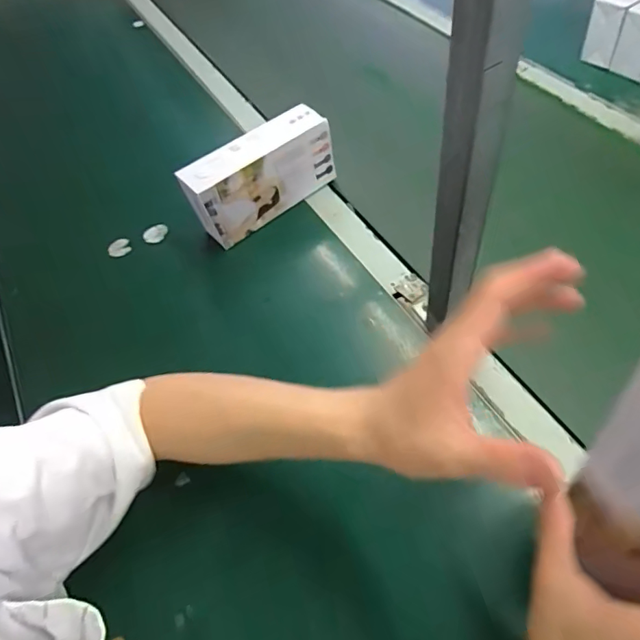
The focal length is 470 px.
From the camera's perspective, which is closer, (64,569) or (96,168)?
(64,569)

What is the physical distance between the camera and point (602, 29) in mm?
692

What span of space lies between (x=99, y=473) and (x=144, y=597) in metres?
0.166

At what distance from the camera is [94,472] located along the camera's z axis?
361 millimetres

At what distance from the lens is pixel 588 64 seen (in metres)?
0.736

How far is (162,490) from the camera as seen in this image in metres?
0.488

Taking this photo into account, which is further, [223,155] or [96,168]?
[96,168]

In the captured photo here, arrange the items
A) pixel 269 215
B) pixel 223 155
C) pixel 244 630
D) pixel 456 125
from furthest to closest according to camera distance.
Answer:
pixel 269 215
pixel 223 155
pixel 244 630
pixel 456 125

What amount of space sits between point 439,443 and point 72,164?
108.6 centimetres

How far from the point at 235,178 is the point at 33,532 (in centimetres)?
39.1

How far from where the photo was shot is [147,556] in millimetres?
473

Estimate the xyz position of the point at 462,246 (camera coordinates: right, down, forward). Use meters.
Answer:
(0.119, -0.062, 0.372)

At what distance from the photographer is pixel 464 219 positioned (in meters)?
0.354

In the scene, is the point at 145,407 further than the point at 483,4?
Yes

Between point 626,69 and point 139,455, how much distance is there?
889mm

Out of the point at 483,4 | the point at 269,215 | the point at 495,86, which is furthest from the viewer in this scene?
the point at 269,215

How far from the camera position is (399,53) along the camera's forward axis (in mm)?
1038

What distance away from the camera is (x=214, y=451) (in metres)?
0.389

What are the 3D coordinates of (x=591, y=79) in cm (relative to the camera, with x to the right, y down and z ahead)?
(46.0, -40.9, 71.8)

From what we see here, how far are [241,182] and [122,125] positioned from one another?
2.151ft

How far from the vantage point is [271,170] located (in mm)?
593

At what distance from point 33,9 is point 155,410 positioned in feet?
4.683

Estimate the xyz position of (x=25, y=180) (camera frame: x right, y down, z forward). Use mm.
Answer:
(-608, -298, 1055)
